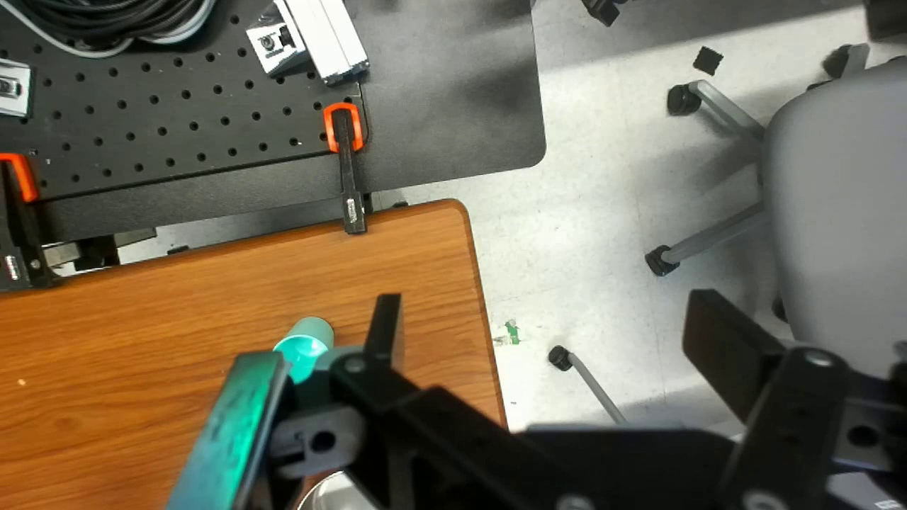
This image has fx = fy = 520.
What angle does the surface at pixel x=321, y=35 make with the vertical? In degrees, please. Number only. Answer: 83
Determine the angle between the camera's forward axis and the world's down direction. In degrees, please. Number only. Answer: 9
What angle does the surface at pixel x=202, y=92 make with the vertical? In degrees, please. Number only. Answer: 89
